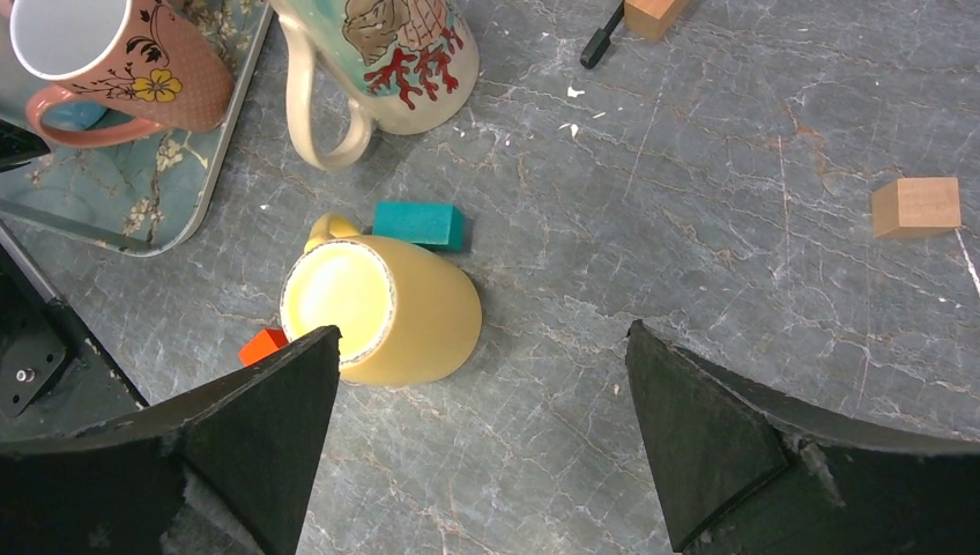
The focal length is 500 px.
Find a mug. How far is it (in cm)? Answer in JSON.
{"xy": [372, 286], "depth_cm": 21.4}
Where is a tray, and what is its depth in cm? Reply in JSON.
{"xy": [120, 195], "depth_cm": 38.0}
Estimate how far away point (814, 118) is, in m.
0.279
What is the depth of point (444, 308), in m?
0.247
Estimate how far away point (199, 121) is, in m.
0.346
